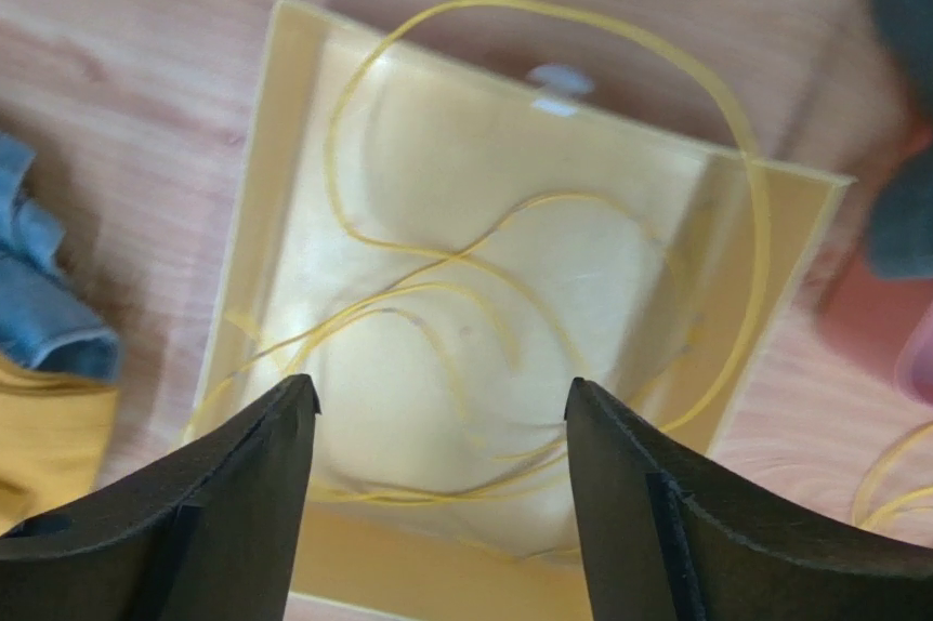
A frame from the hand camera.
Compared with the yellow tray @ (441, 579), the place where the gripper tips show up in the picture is higher.
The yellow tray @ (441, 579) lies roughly 0.168 metres from the fingertips.
